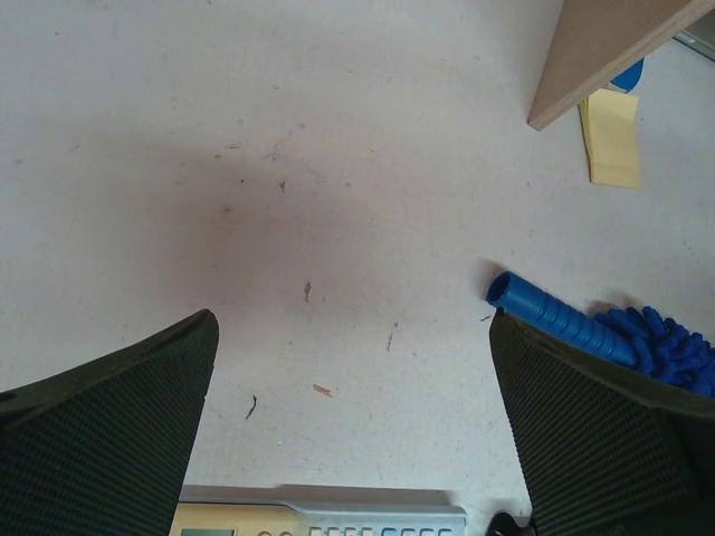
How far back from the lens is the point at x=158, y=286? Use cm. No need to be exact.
approx. 22 cm
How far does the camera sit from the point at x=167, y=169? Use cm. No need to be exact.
approx. 24 cm
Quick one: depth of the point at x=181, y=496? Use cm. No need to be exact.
approx. 21 cm
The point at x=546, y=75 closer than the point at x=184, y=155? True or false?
false
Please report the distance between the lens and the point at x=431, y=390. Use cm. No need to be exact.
approx. 26 cm
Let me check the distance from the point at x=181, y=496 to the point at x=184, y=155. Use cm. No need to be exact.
approx. 17 cm
